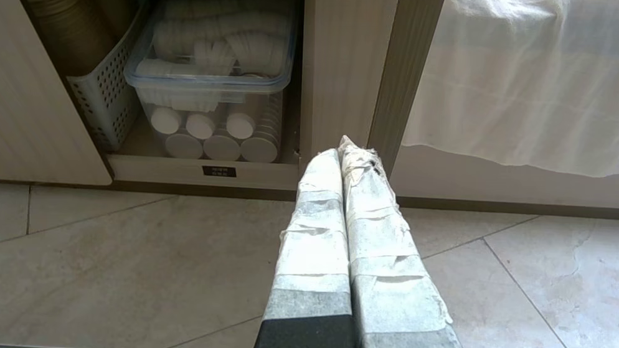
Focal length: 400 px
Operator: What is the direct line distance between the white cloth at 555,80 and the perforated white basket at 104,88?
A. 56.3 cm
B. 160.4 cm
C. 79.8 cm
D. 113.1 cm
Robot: C.
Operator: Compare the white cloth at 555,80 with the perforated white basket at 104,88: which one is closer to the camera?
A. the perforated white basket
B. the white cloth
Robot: B.
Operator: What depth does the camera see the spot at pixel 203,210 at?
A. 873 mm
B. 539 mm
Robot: A.
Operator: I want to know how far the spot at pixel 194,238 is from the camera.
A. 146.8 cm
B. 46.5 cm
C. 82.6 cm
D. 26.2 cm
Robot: C.
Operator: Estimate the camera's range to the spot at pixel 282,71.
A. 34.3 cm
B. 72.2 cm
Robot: B.
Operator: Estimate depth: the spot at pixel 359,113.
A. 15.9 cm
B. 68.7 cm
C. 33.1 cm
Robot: B.
